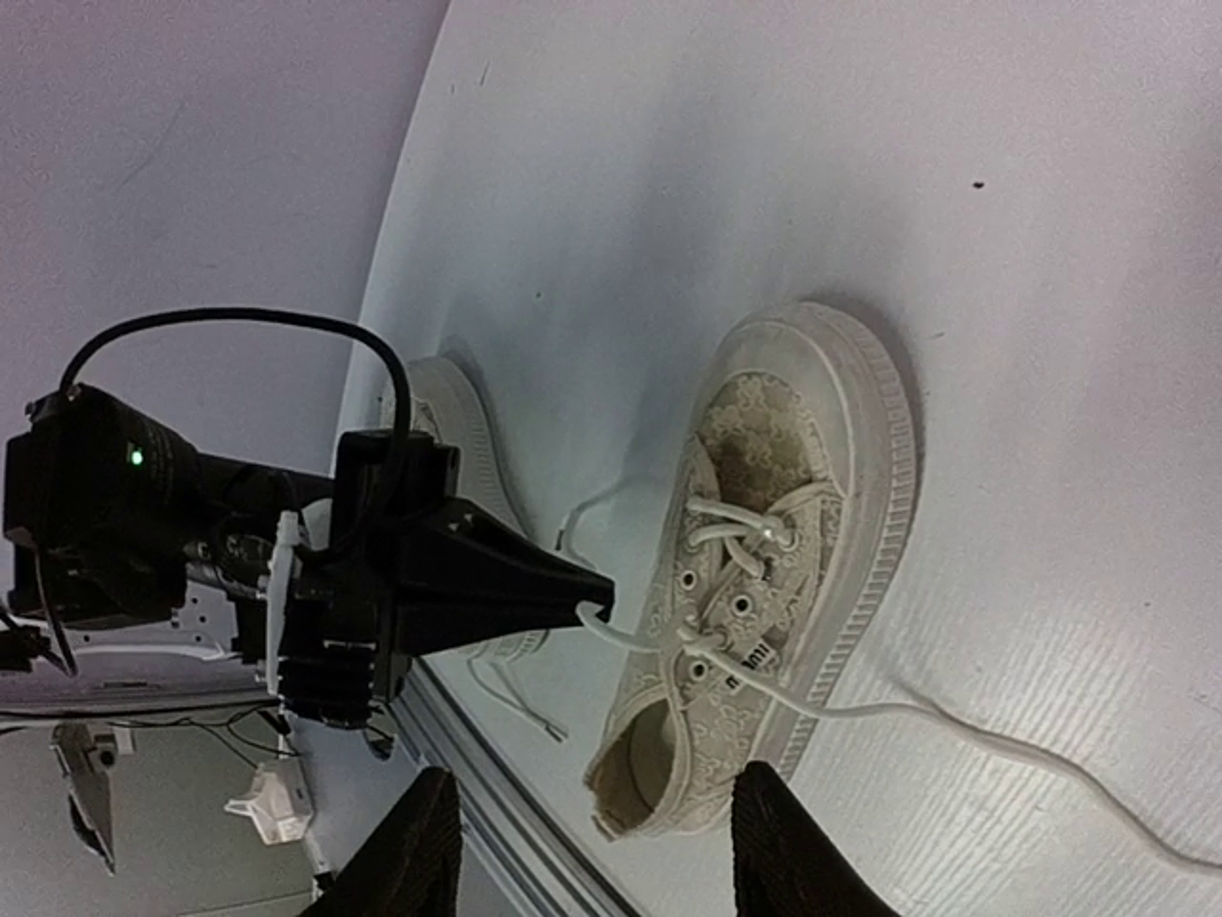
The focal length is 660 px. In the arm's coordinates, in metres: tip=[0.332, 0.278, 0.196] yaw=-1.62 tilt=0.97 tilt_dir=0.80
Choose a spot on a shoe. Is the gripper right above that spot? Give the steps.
Shoe: pixel (791, 507)
Spot straight below the gripper: (970, 624)
Offset right in the image ≈ -0.054 m
Offset up in the image ≈ 0.049 m
Image right, in the arm's axes = (cos(yaw), sin(yaw)) = (cos(-1.62), sin(-1.62)) = (-0.049, -0.999)
Image up, in the arm's axes = (-sin(yaw), cos(yaw)) = (0.999, -0.049)
Move = offset right * image right + offset up * image up = -0.054 * (-0.049, -0.999) + 0.049 * (0.999, -0.049) = (0.052, 0.052) m
New position = tip + move = (0.332, 0.278) + (0.052, 0.052) = (0.384, 0.330) m
Length of the move = sqrt(0.052^2 + 0.052^2) = 0.074 m
Lined up (within 0.02 m)? 0.074 >= 0.02, so no
